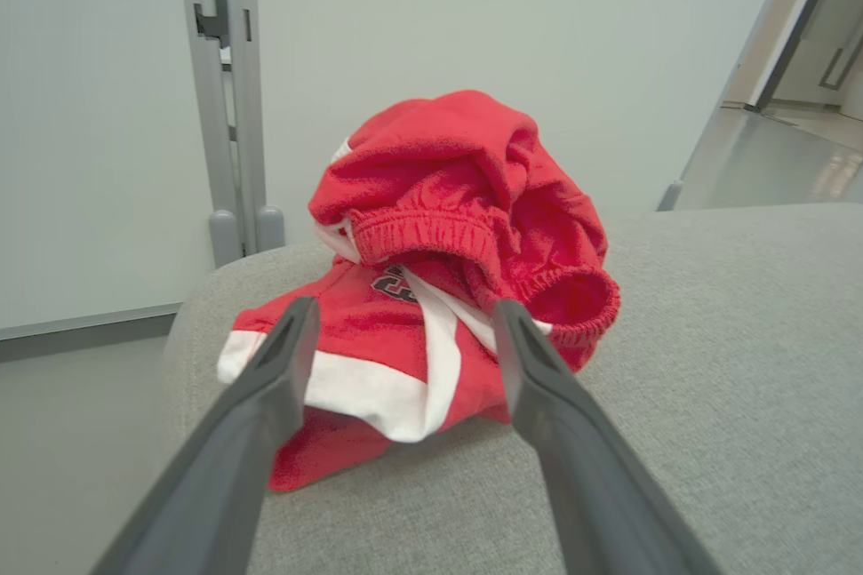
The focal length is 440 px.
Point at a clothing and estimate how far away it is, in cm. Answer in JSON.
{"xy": [461, 250], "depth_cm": 17.2}
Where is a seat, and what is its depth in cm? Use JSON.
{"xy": [754, 384], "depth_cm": 26.5}
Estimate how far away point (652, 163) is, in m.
0.934
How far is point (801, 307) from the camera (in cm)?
34.2
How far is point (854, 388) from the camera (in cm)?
27.1
